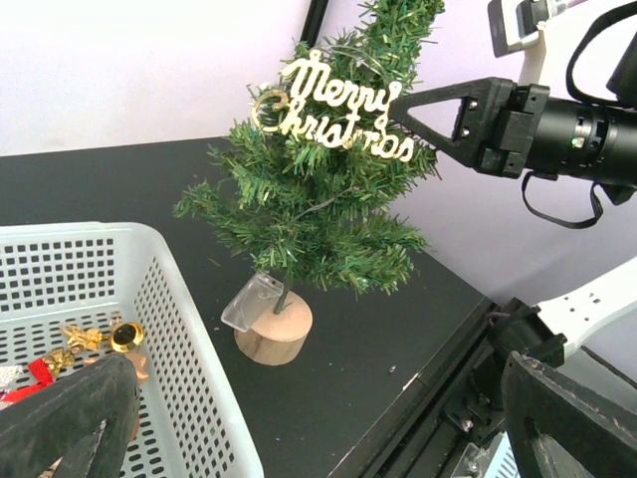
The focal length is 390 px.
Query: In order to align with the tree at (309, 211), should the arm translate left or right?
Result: left
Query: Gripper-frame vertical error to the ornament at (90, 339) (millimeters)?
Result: 210 millimeters down
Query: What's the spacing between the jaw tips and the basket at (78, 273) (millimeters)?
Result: 446 millimeters
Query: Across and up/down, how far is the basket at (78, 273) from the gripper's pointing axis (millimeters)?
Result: 282 millimeters left, then 154 millimeters down
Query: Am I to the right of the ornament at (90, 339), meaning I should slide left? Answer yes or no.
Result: yes
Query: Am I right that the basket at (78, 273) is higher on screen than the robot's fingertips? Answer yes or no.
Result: yes
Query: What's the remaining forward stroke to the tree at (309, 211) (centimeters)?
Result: 27 centimeters
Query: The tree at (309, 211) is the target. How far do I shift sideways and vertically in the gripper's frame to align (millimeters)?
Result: 14 millimeters left, then 60 millimeters down
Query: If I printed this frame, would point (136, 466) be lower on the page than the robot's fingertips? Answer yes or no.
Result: yes
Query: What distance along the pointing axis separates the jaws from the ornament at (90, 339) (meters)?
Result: 0.26 meters
